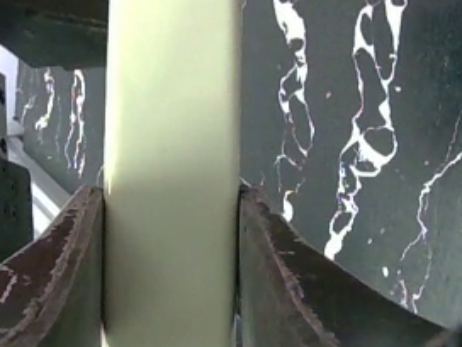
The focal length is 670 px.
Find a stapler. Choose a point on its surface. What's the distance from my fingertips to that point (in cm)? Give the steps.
Where the fingertips would meet: at (175, 208), depth ≈ 14.9 cm
Stapler: at (172, 46), depth ≈ 13.8 cm
Ahead = object depth − fingertip depth = 13.8 − 14.9 = -1.1 cm
Right of the fingertips ≈ -0.1 cm
Down from the fingertips ≈ -3.5 cm
Straight-line distance = √(ahead² + right² + down²) = √((-1.1)² + (-0.1)² + (-3.5)²) = 3.7 cm
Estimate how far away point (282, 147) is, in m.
0.350
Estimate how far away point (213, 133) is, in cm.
13.8
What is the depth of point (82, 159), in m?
0.527
